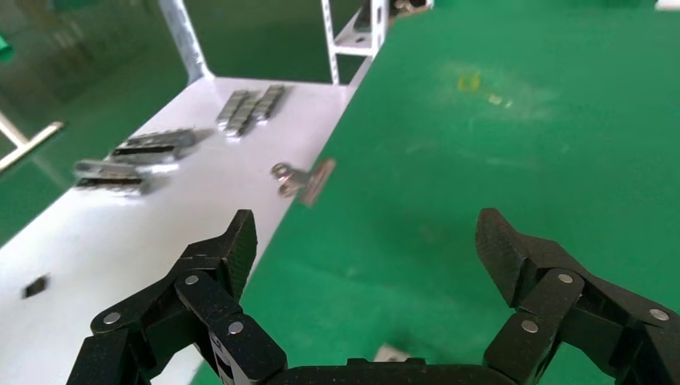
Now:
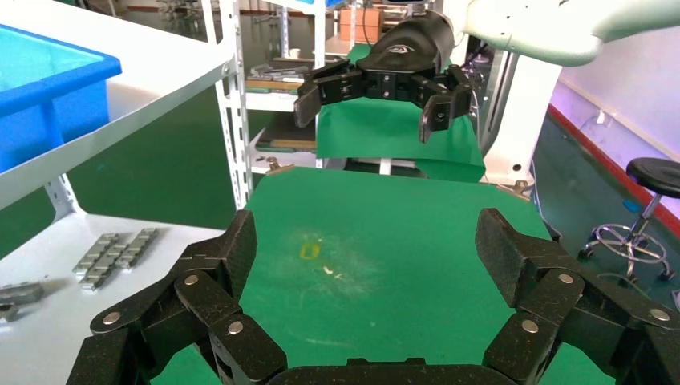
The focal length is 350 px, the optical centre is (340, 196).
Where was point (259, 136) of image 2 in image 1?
[355, 18]
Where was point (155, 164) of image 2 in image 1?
[250, 62]
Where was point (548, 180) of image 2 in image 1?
out of view
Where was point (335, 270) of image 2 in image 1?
[503, 100]
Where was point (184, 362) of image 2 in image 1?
[357, 175]
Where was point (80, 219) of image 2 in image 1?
[210, 82]
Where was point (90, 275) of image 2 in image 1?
[232, 124]
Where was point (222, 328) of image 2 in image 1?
on the gripper
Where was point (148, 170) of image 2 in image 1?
[245, 68]
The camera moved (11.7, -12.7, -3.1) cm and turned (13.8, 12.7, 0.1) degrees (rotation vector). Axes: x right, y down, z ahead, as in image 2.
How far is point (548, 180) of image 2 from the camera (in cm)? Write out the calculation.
Match in image 1: out of view, so can't triangulate
Estimated depth ≈ 246.6 cm
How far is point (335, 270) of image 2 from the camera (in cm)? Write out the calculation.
Match in image 1: (503, 100)
Lens distortion: small
Corrected for the turn = (503, 100) rotated by (-13.8, -12.7, -0.1) degrees = (412, 190)
Shift in y = 190 − 270 = -80 px
Pixels from centre = 190 − 196 = -6 px
Depth = (focal length × move down − pixels from centre × move ahead) / shift = (350 × (-12.7) − (-6) × (-3.1)) / (-80) = (-4445 − 18.6) / (-80) = -4463.6 / (-80) = 55.8 cm
